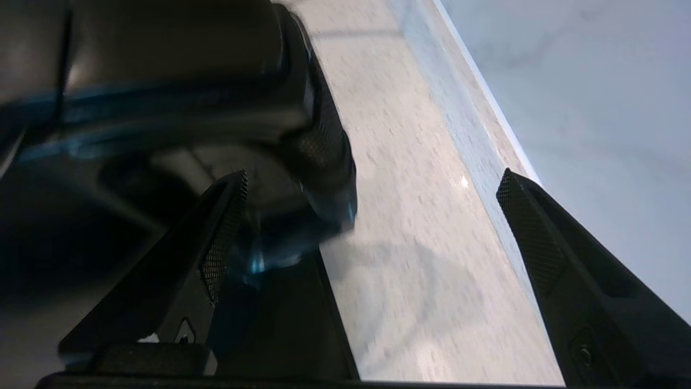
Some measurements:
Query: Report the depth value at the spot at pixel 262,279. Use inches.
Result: It's roughly 8.4 in from the lens.
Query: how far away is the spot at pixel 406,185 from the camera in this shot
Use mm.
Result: 254 mm, roughly.
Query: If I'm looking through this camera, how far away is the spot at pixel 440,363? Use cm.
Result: 21.4 cm.
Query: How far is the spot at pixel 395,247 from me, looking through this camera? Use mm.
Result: About 237 mm.
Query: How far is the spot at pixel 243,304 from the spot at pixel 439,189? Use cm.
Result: Somewhere around 15.3 cm.
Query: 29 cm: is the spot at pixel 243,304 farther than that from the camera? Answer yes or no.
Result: no
